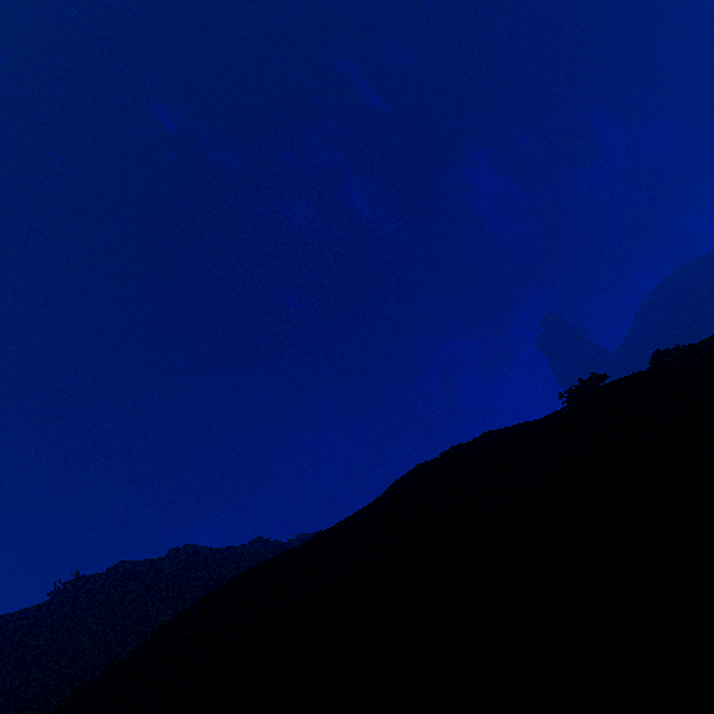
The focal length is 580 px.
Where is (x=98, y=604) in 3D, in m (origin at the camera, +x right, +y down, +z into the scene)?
(-13.11, 12.81, 30.26)

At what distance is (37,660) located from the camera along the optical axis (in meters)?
26.1

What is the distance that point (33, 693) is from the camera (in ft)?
75.9

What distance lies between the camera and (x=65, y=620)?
96.0 ft

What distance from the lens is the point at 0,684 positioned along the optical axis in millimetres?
25800

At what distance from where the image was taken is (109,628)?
28091 mm

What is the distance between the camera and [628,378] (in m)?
13.3

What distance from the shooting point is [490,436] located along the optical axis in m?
13.8

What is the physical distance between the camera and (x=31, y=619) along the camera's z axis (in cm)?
2990

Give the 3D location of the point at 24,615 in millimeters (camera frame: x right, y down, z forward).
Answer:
(-16774, 13277, 30310)

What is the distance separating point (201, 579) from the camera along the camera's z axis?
105ft
